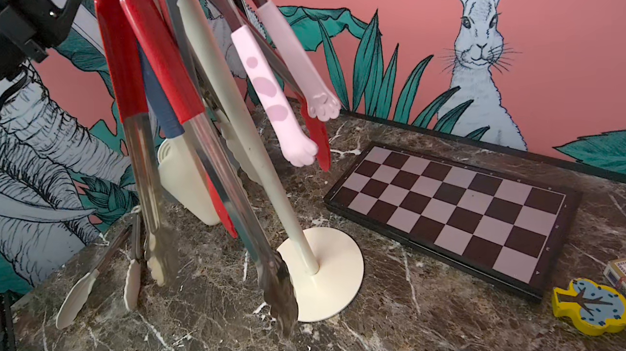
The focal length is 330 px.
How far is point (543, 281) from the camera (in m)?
0.330
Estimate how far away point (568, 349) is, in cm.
30.8
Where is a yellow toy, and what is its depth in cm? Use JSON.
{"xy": [591, 307], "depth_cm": 31.3}
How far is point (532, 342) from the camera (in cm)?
32.1
